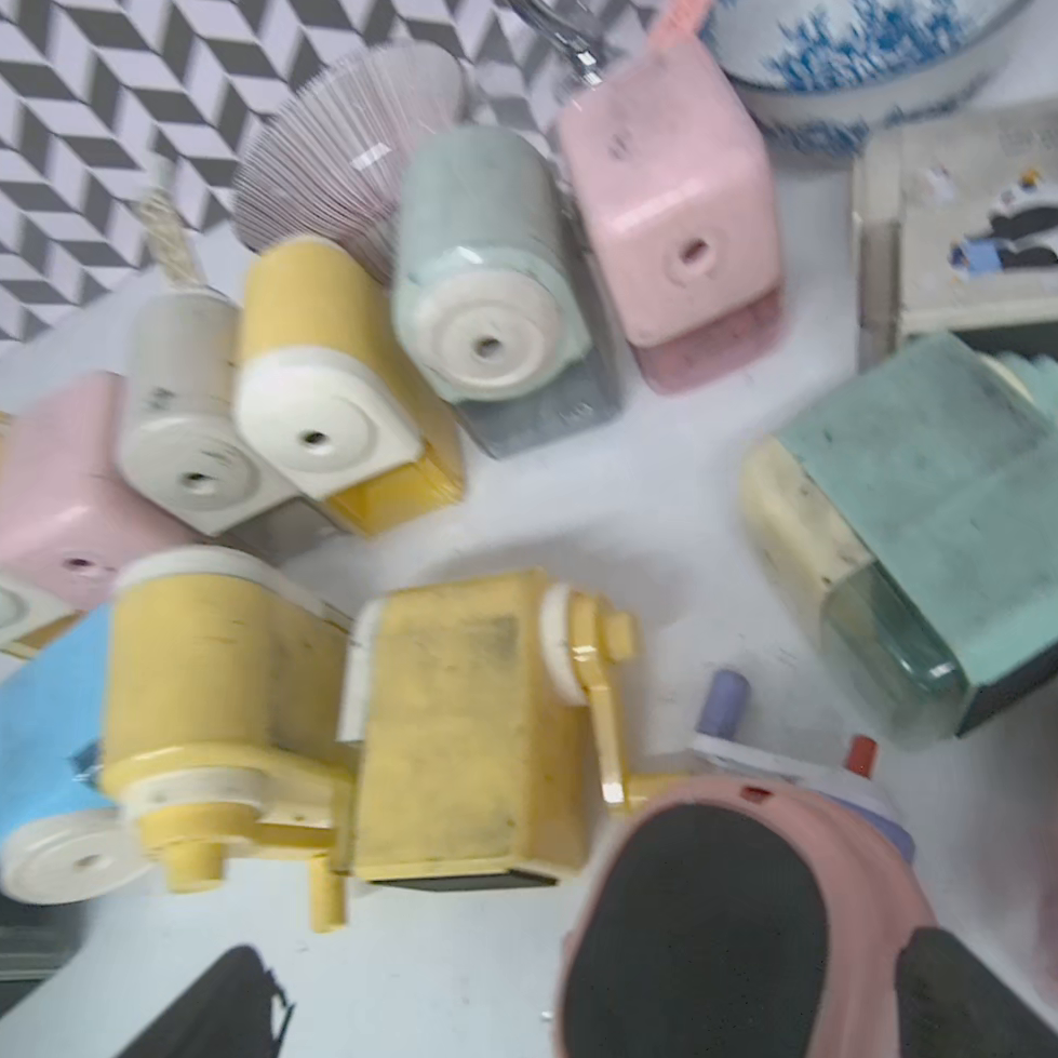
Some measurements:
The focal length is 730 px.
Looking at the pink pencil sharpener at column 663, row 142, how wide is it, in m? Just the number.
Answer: 0.053
